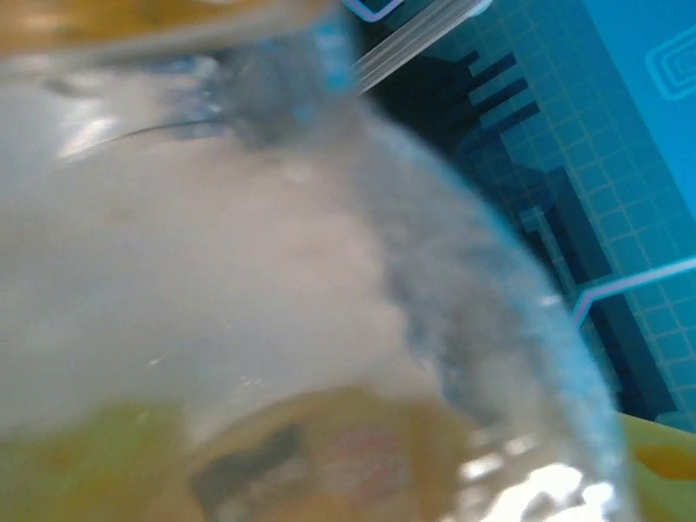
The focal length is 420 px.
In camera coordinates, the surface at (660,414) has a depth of 0.578 m.
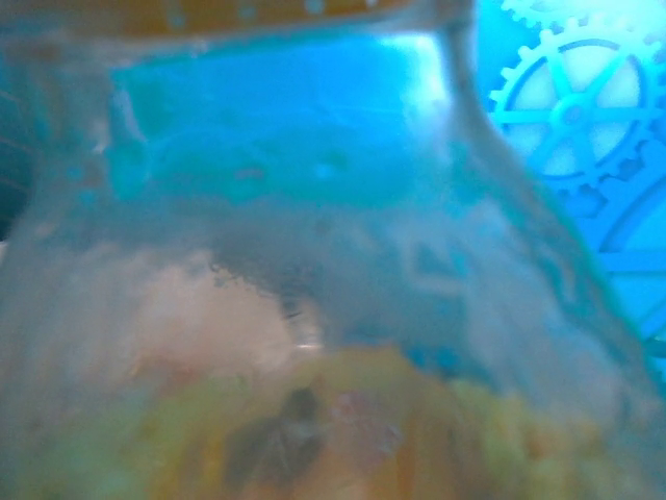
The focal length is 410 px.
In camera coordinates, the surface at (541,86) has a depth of 0.281 m.
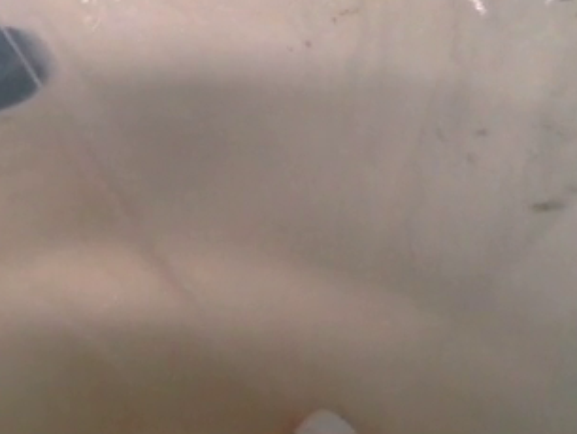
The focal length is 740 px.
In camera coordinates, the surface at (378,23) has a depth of 0.176 m.
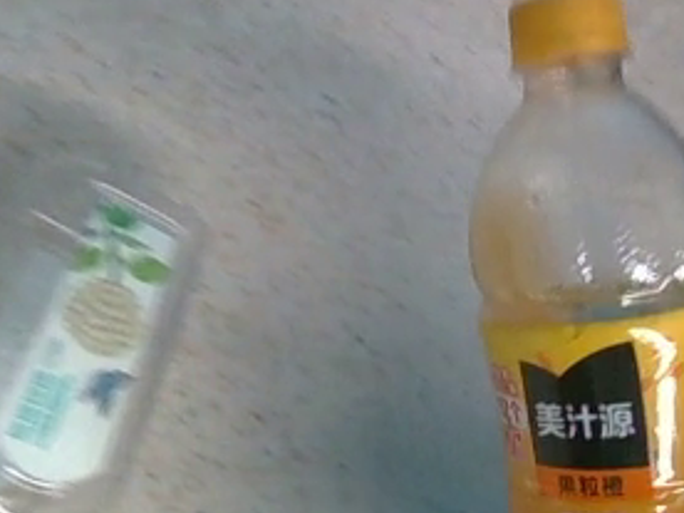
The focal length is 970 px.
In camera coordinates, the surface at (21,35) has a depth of 0.339 m.
